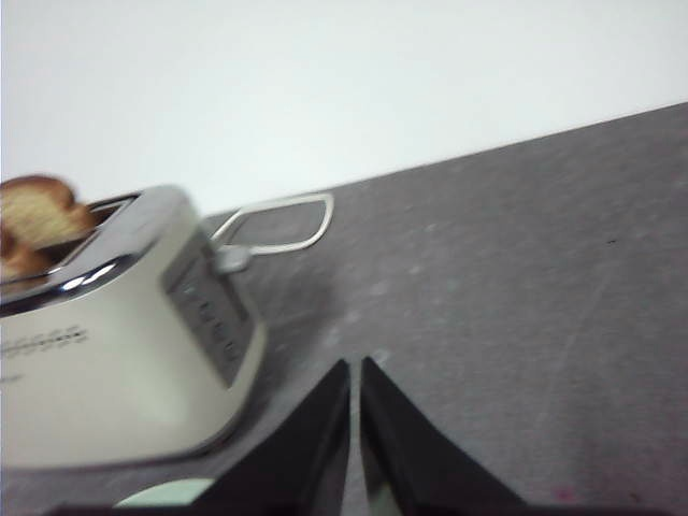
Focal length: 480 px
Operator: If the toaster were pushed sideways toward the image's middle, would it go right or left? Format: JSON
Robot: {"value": "right"}
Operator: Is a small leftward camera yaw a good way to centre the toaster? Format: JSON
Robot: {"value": "yes"}
